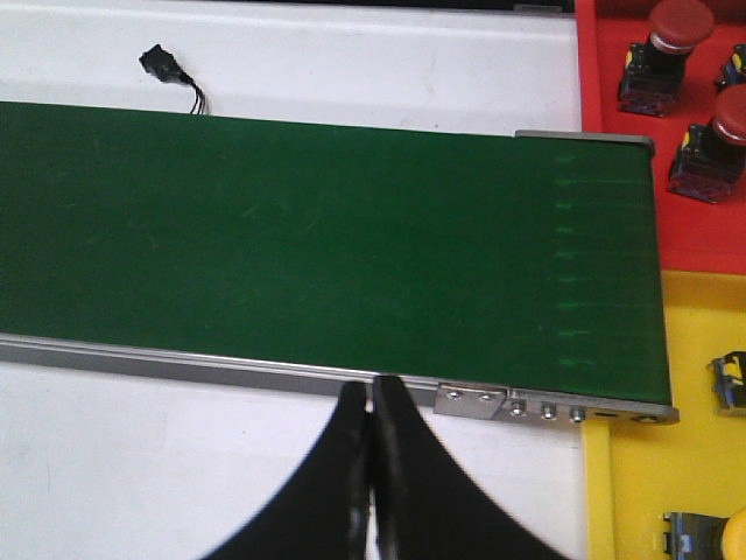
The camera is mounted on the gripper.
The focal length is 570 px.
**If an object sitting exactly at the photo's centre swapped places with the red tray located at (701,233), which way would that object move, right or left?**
right

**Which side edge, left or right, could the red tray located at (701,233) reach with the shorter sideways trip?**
right

